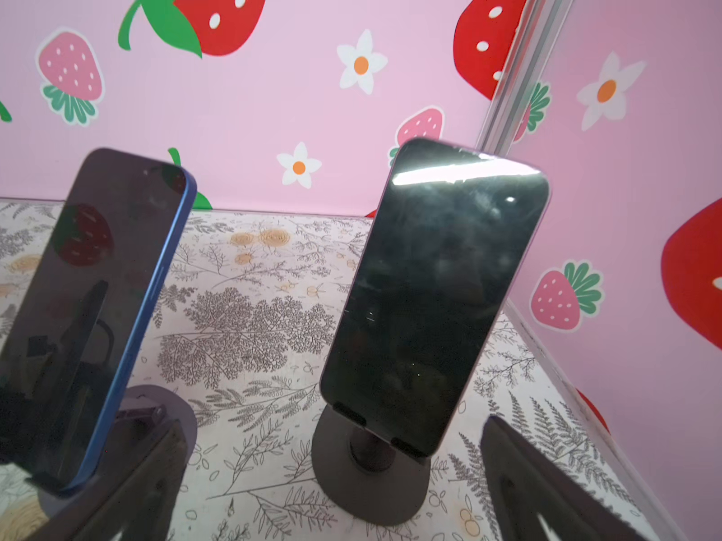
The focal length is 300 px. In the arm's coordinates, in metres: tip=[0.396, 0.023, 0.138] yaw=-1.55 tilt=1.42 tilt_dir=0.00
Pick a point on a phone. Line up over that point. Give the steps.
Phone: pixel (463, 201)
Where the gripper would land: below the image
Offset right in the image ≈ 0.059 m
Offset up in the image ≈ 0.082 m
Image right, in the arm's axes = (cos(yaw), sin(yaw)) = (cos(-1.55), sin(-1.55)) = (0.021, -1.000)
Image up, in the arm's axes = (-sin(yaw), cos(yaw)) = (1.000, 0.021)
Move = offset right * image right + offset up * image up = 0.059 * (0.021, -1.000) + 0.082 * (1.000, 0.021) = (0.083, -0.057) m
New position = tip + move = (0.396, 0.023) + (0.083, -0.057) = (0.479, -0.034) m
Distance to move = sqrt(0.083^2 + (-0.057)^2) = 0.101 m
Lined up to begin with (within 0.02 m)? 0.101 >= 0.02, so no
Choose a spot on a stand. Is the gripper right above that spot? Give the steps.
Stand: pixel (372, 479)
Where the gripper would land: below the image
Offset right in the image ≈ 0.043 m
Offset up in the image ≈ 0.037 m
Image right, in the arm's axes = (cos(yaw), sin(yaw)) = (cos(-1.55), sin(-1.55)) = (0.021, -1.000)
Image up, in the arm's axes = (-sin(yaw), cos(yaw)) = (1.000, 0.021)
Move = offset right * image right + offset up * image up = 0.043 * (0.021, -1.000) + 0.037 * (1.000, 0.021) = (0.038, -0.042) m
New position = tip + move = (0.396, 0.023) + (0.038, -0.042) = (0.434, -0.019) m
Distance to move = sqrt(0.038^2 + (-0.042)^2) = 0.057 m
Lined up (within 0.02 m)? 0.057 >= 0.02, so no
